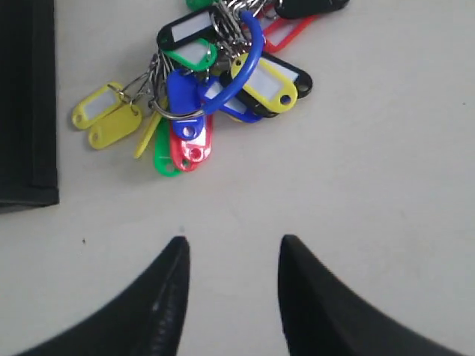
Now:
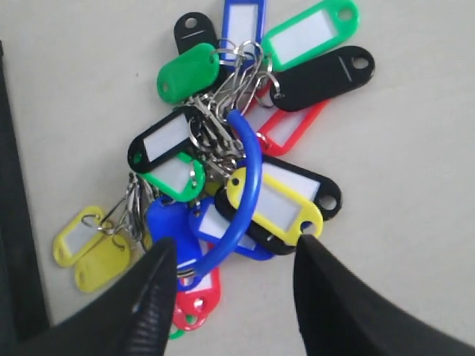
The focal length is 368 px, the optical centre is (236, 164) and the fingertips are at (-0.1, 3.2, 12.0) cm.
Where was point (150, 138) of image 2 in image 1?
[178, 26]
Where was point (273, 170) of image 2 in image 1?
[267, 61]
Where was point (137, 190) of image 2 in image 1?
[158, 66]
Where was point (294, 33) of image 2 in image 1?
out of view
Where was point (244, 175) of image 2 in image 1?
[246, 56]
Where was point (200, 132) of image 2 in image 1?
[218, 24]
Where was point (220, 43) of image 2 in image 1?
out of view
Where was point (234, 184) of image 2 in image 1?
[237, 64]
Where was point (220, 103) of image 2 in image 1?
[237, 6]
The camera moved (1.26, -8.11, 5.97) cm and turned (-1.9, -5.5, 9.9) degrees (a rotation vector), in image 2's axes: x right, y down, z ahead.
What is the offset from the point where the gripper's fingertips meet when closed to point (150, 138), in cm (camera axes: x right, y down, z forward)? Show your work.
Match in image 1: (178, 26)
Lens distortion: small
Without the rotation = (178, 26) rotated by (1.9, 5.5, -9.9) degrees = (189, 23)
Disparity in y = 23 − 138 = -115 px
Pixels from centre = 23 − 164 = -141 px
Depth = (focal length × move down − pixels from centre × move ahead) ÷ disparity = (368 × (-8.11) − (-141) × 5.97) ÷ (-115) = (-2984.48 − (-841.77)) ÷ (-115) = -2142.71 ÷ (-115) = 18.6 cm
Right of the camera = (x − centre x) × depth ÷ focal length = (150 − 236) × 18.6 ÷ 368 = -4.3 cm
Down from the camera = (y − centre y) × depth ÷ focal length = (138 − 164) × 18.6 ÷ 368 = -1.3 cm
From the fingertips = (right, down, depth) − fingertips = (-4.3, -1.3, 18.6) − (-0.1, 3.2, 12.0) = (-4.2, -4.5, 6.6) cm
If I closed now, would that point be between the fingertips? no
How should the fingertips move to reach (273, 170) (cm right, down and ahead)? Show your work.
Match in image 1: (267, 61)
Lens distortion: small
Without the rotation = (267, 61) rotated by (1.9, 5.5, -9.9) degrees = (284, 40)
Disparity in y = 40 − 170 = -130 px
Pixels from centre = 40 − 164 = -124 px
Depth = (focal length × move down − pixels from centre × move ahead) ÷ disparity = (368 × (-8.11) − (-124) × 5.97) ÷ (-130) = (-2984.48 − (-740.28)) ÷ (-130) = -2244.2 ÷ (-130) = 17.3 cm
Right of the camera = (x − centre x) × depth ÷ focal length = (273 − 236) × 17.3 ÷ 368 = 1.7 cm
Down from the camera = (y − centre y) × depth ÷ focal length = (170 − 164) × 17.3 ÷ 368 = 0.3 cm
From the fingertips = (right, down, depth) − fingertips = (1.7, 0.3, 17.3) − (-0.1, 3.2, 12.0) = (1.8, -2.9, 5.3) cm
If I closed now, would that point be between the fingertips? no
